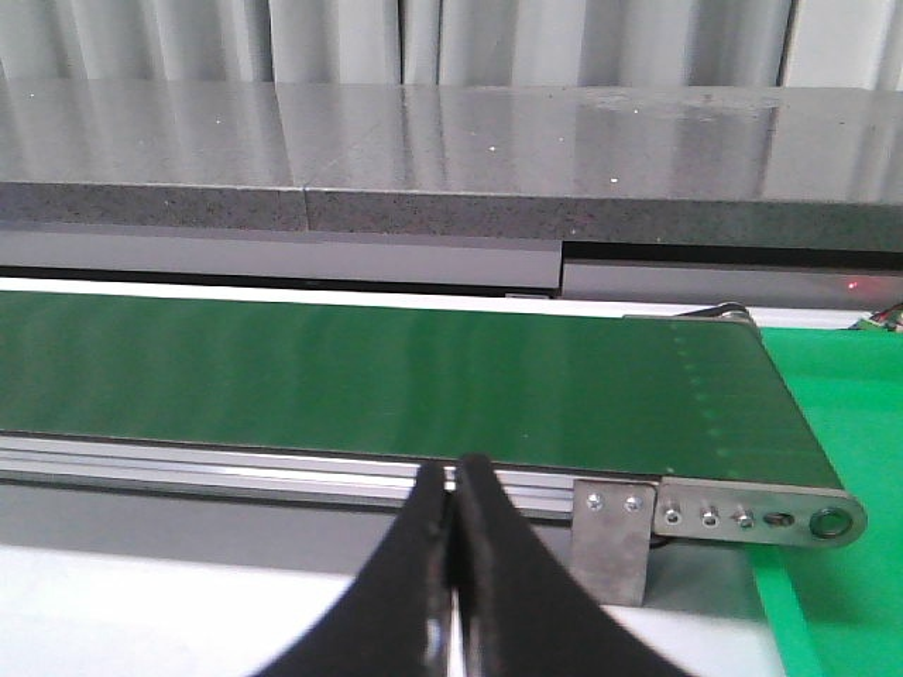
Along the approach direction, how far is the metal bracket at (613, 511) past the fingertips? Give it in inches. 6.1
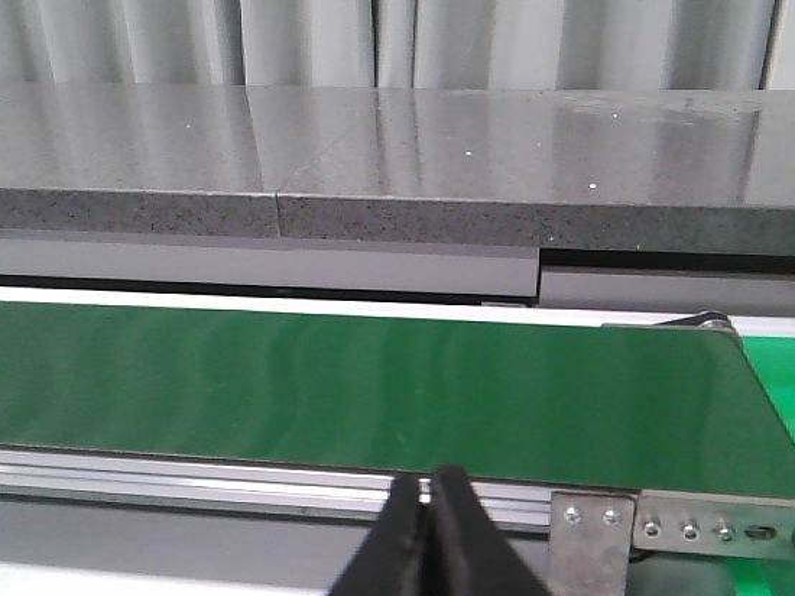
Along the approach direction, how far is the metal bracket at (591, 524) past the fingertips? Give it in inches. 6.1
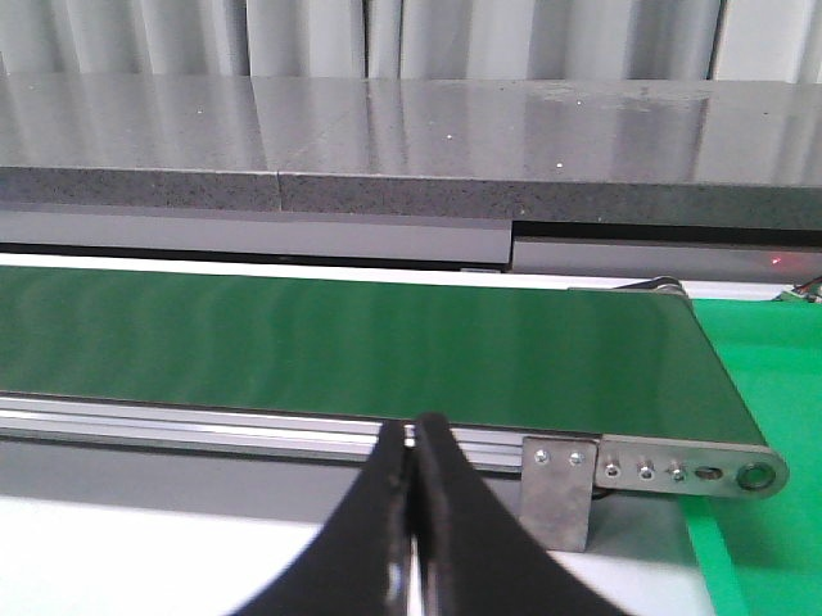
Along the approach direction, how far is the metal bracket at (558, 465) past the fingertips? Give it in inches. 6.1
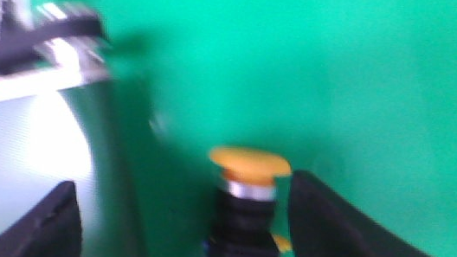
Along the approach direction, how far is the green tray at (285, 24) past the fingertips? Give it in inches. 5.2
